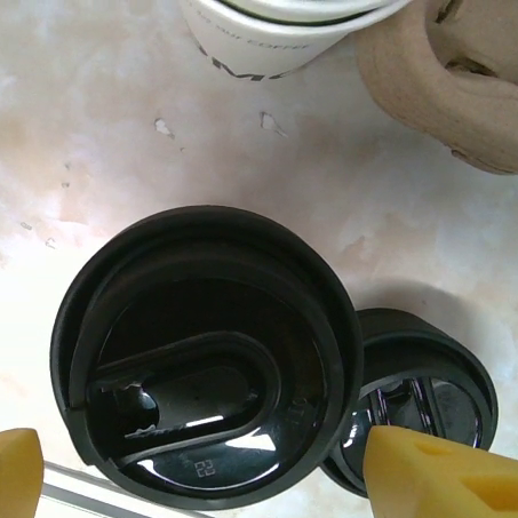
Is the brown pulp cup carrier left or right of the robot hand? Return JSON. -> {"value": "right"}
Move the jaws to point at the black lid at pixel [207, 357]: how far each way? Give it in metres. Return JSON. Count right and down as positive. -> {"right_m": 0.001, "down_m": -0.006}
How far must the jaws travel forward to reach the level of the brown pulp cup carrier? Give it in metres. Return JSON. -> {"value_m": 0.083}
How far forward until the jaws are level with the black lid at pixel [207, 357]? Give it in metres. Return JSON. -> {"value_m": 0.024}
